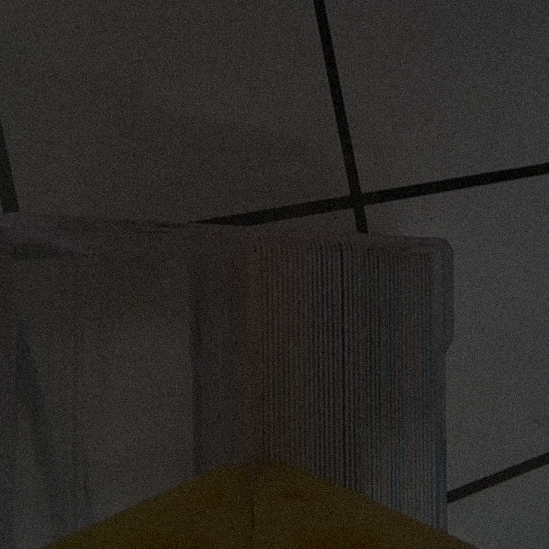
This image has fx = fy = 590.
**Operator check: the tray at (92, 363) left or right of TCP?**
left

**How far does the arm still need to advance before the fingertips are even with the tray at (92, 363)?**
2.3 inches

